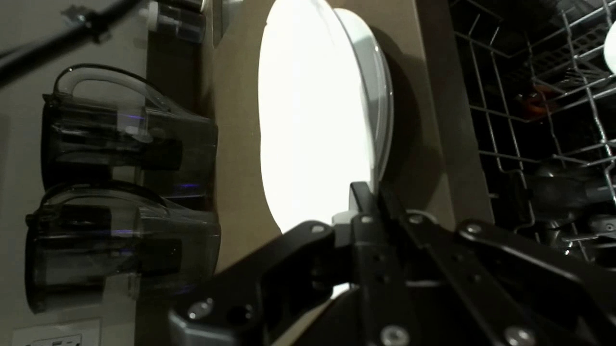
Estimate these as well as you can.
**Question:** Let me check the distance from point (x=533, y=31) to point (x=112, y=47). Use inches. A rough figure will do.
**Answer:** Approximately 31 in.

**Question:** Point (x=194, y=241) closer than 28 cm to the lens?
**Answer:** no

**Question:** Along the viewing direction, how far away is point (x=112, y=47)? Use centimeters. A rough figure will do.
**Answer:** That's 75 cm.

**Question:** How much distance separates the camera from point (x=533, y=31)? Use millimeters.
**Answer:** Point (x=533, y=31) sits about 491 mm away.

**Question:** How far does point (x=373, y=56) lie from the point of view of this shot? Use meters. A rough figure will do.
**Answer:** It's roughly 0.23 m from the lens.

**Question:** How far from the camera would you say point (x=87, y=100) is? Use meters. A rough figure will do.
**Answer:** The depth is 0.54 m.

